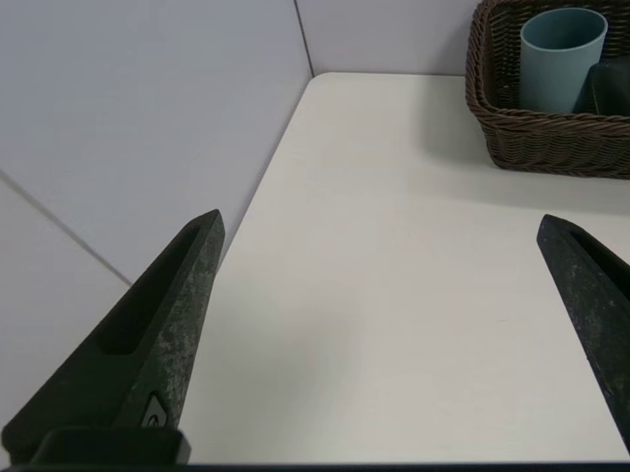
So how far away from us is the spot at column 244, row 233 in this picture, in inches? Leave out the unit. 18.4
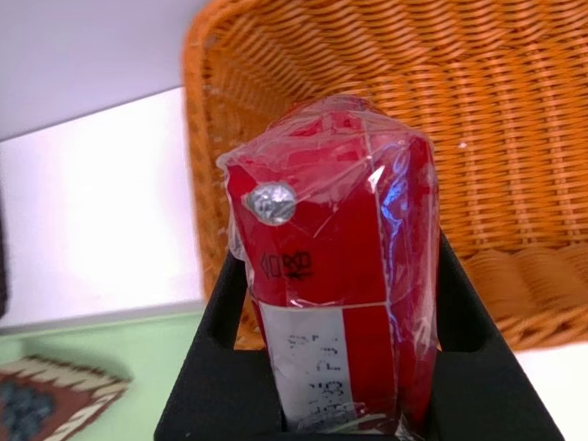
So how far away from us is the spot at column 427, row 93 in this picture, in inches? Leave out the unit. 11.6
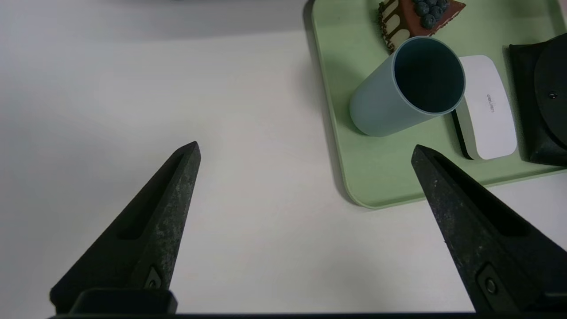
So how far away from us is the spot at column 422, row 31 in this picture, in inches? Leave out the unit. 12.6
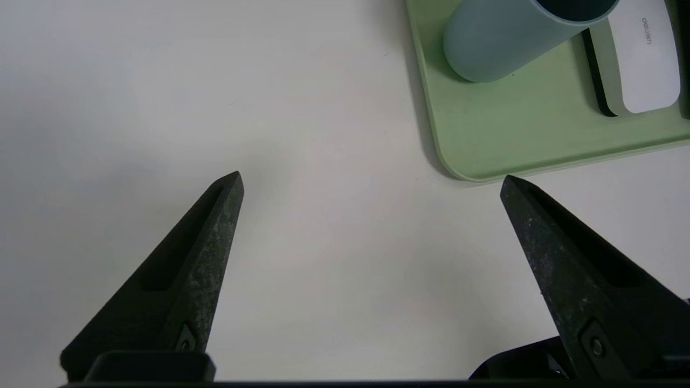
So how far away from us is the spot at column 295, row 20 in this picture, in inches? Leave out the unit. 10.9
